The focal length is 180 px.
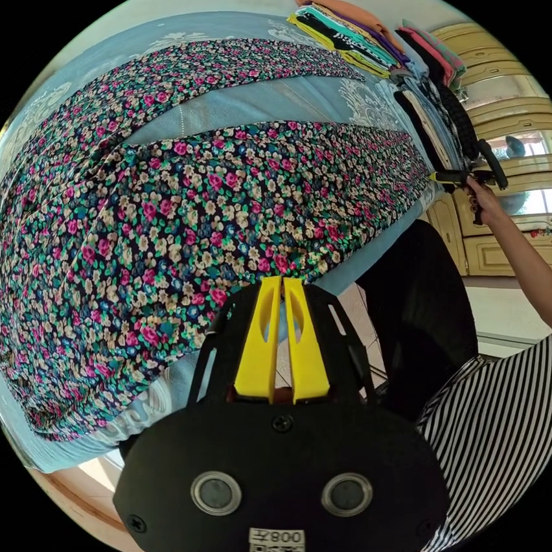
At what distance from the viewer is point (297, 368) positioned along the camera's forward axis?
0.219ft

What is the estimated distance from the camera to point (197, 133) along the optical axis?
0.142m

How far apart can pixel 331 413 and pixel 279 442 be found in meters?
0.019

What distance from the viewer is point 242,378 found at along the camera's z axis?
0.207 ft

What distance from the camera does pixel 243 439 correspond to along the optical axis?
0.040m

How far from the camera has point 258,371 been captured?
0.066m

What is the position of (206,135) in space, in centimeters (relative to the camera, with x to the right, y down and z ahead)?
(-7.1, -14.3, 14.6)

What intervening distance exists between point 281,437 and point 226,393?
0.088 feet

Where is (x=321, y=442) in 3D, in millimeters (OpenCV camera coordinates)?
(13, 48, 38)

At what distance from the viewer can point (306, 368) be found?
6.7 centimetres

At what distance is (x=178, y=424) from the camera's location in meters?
0.041

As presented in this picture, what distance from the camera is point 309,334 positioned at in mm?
81

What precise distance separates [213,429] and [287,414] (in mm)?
24

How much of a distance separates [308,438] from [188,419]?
39mm

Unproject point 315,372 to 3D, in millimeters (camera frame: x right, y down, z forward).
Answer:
(16, 38, 65)

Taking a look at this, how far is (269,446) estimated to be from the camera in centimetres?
3.8
